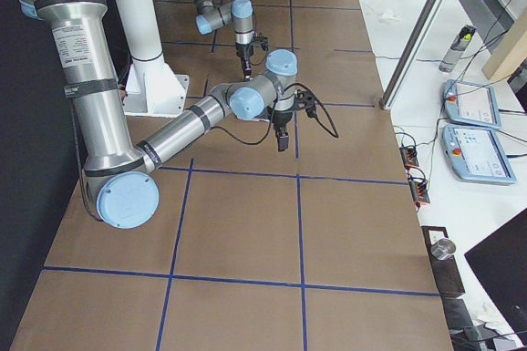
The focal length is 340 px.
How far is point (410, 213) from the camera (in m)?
1.151
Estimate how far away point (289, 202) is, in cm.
117.8
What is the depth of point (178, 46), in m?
1.709
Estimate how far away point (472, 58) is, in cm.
177.1
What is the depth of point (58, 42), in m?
0.576
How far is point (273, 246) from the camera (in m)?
1.082
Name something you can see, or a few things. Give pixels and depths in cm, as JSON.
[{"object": "orange black connector strip", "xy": [418, 190], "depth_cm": 128.4}, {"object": "black monitor", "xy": [499, 260], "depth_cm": 88.6}, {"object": "clear water bottle", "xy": [457, 47], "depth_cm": 168.0}, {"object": "crumpled white tissue", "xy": [388, 16], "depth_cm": 203.6}, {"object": "small metal cup", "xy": [441, 249], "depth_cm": 108.6}]
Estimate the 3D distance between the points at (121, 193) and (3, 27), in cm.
63.2
